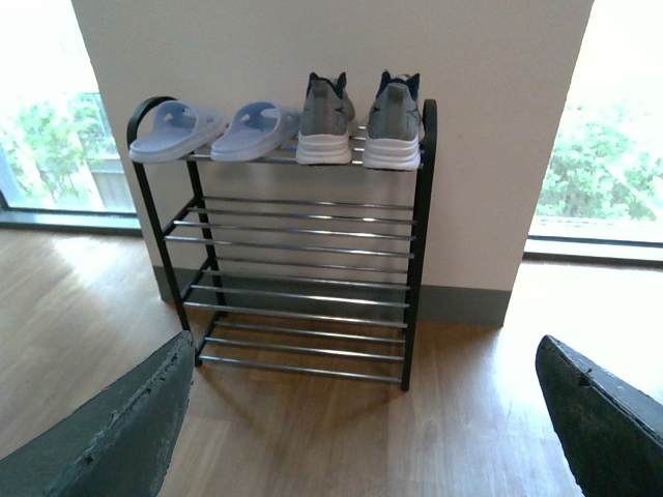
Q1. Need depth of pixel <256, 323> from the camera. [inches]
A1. 42.0 inches

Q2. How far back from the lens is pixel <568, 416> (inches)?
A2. 3.4 inches

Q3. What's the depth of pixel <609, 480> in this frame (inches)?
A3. 3.0 inches

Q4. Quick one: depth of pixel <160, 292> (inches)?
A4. 48.4 inches

